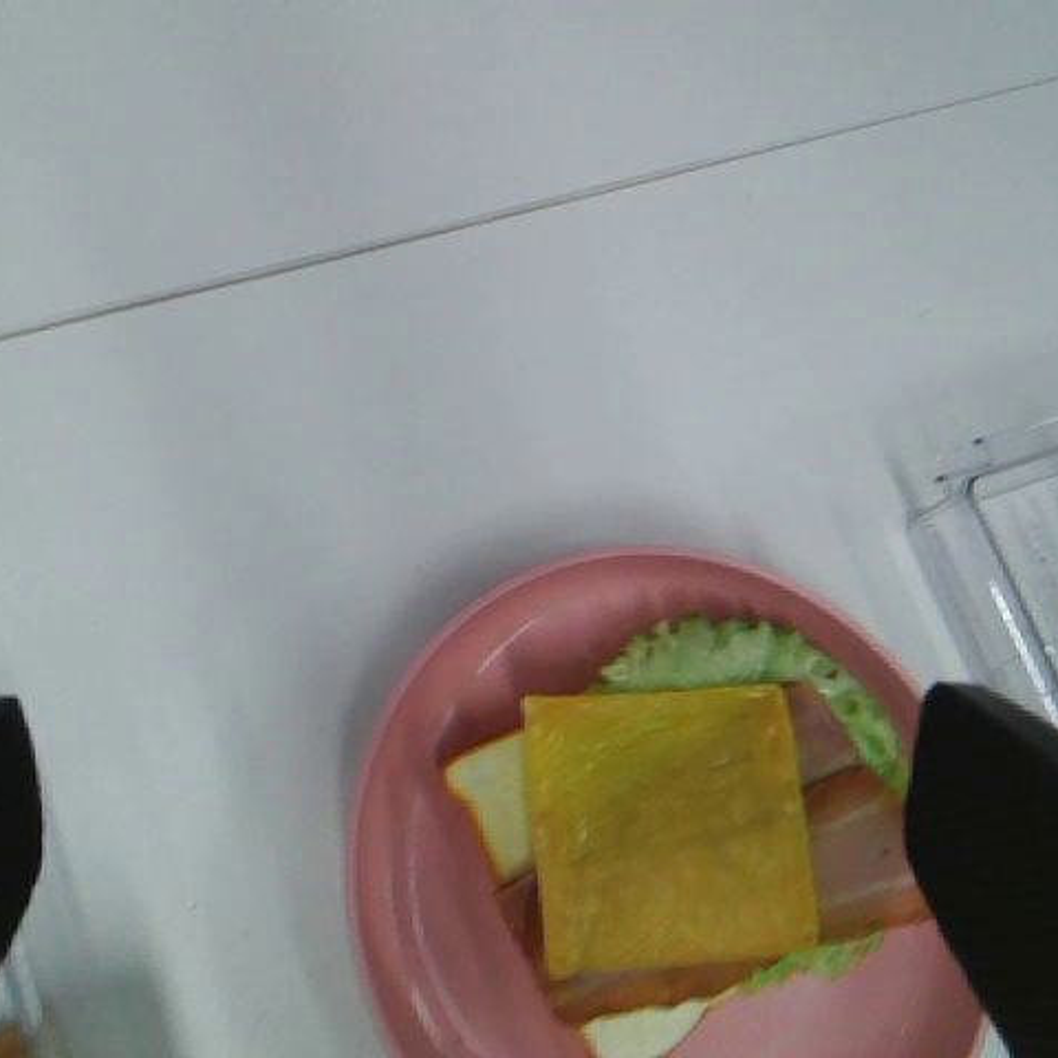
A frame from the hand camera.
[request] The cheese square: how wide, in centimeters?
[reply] 8.7
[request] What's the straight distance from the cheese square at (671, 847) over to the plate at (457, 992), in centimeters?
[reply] 8.3
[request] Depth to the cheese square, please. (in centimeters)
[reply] 33.7
